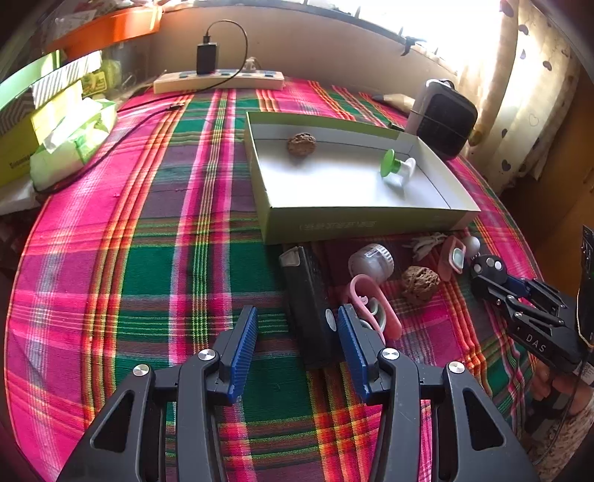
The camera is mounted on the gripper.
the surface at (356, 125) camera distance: 238 mm
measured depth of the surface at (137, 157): 183 mm
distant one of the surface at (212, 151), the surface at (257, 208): the surface at (212, 151)
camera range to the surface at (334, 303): 142 mm
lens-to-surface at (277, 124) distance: 223 mm
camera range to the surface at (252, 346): 101 mm
